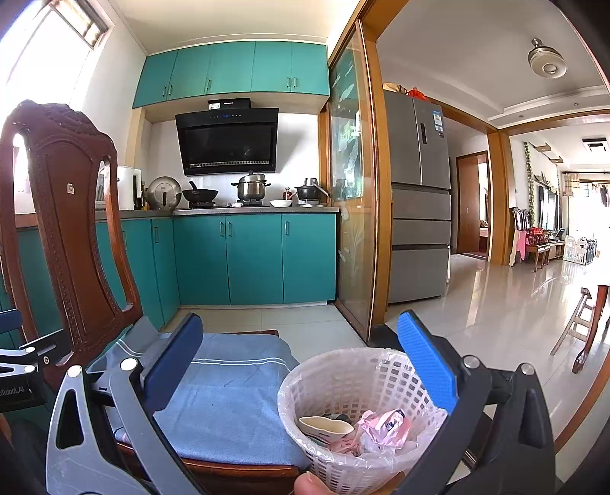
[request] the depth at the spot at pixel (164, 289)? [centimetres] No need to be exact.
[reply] The depth is 142 cm.
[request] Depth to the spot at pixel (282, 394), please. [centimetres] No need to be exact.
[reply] The camera is 30 cm from the spot at pixel (282, 394).
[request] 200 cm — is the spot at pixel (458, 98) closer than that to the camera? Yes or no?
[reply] no
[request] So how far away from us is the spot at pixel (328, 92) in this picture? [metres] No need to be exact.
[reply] It's about 1.75 m away.
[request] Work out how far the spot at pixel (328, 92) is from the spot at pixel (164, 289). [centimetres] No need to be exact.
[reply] About 209 cm apart.
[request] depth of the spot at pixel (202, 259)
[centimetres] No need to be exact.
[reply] 169 cm, roughly.
